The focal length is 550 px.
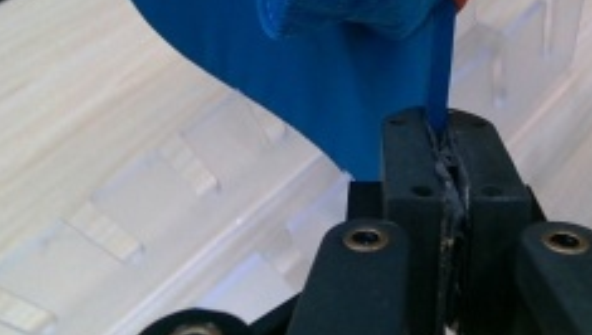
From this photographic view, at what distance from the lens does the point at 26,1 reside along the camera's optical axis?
0.45 metres

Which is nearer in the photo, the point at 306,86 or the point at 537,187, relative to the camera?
the point at 306,86

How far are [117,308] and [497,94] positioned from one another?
18.5cm

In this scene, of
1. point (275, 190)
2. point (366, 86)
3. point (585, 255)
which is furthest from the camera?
point (275, 190)

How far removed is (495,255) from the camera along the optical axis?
0.258 feet

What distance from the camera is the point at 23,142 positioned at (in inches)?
13.54

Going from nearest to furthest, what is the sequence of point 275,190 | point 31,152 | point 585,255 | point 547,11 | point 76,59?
point 585,255 < point 547,11 < point 275,190 < point 31,152 < point 76,59

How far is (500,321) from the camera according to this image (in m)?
0.08

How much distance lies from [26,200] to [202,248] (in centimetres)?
11.6

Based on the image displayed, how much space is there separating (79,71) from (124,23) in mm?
48

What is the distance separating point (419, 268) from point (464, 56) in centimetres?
23.6

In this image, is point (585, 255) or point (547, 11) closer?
point (585, 255)

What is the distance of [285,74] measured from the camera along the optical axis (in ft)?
0.59

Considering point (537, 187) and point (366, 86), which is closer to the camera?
point (366, 86)

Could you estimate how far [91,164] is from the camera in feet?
1.05

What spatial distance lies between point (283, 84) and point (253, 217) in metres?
0.10

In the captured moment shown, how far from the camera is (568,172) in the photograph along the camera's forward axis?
238mm

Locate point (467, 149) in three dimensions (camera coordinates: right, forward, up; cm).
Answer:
(3.0, 9.4, 0.3)

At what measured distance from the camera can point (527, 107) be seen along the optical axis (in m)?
0.26

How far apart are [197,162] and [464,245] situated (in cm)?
16.6

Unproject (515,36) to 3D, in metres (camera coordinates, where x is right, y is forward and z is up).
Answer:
(0.090, 0.212, 0.054)

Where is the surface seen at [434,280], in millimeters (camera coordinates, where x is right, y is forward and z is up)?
(21, 82, -17)

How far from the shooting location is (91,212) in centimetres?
21.6
